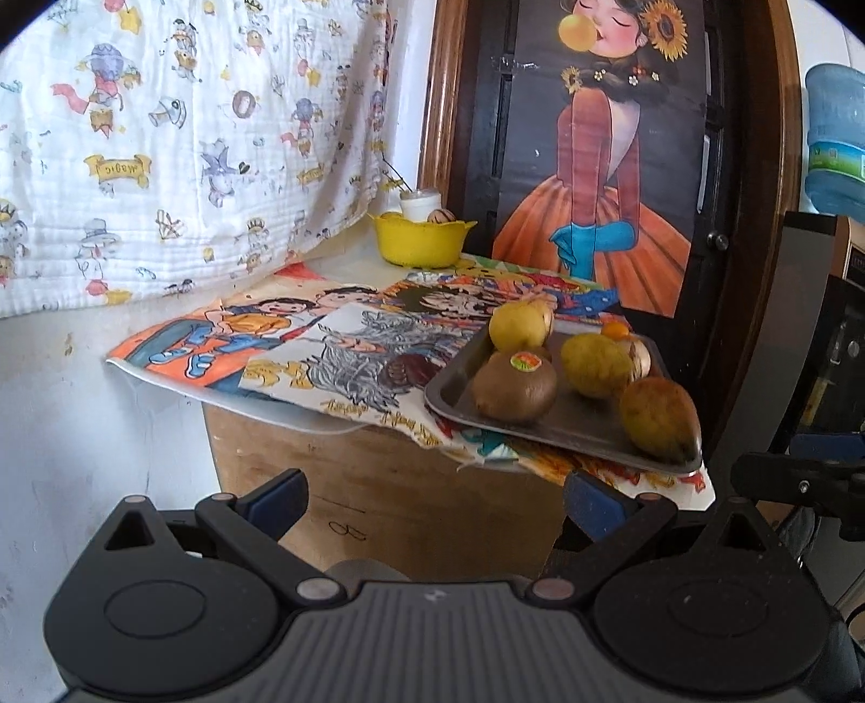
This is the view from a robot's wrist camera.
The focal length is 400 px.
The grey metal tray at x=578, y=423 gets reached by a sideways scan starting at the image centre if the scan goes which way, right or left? right
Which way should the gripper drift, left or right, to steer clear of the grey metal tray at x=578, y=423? left
